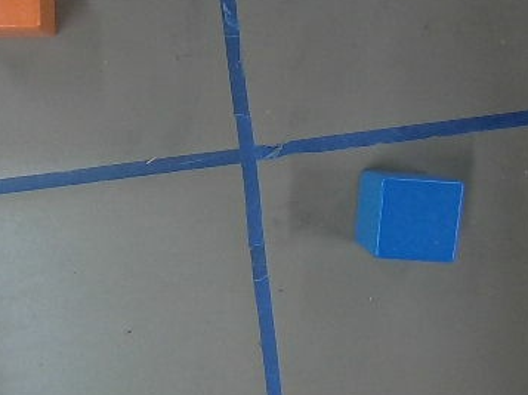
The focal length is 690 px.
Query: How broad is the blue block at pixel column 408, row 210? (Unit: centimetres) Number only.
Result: 5.9
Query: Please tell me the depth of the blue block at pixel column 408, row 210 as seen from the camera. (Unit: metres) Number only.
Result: 0.402
